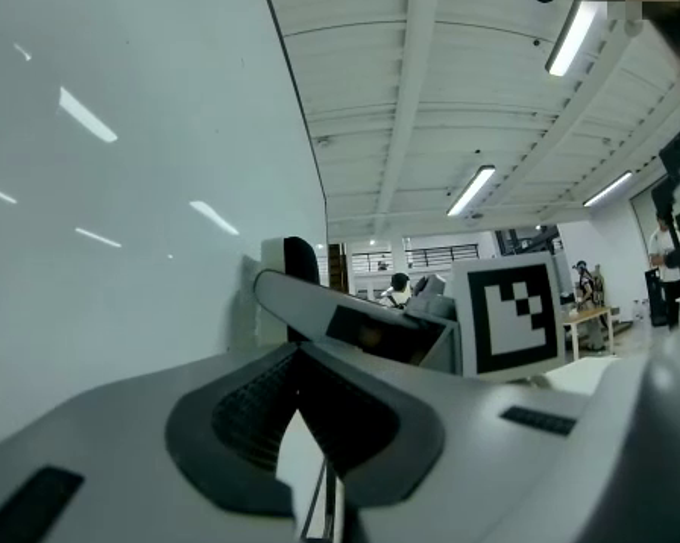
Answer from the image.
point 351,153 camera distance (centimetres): 248
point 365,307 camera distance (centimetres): 13
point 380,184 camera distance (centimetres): 310
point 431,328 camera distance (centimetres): 13
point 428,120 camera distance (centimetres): 194
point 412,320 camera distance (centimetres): 13
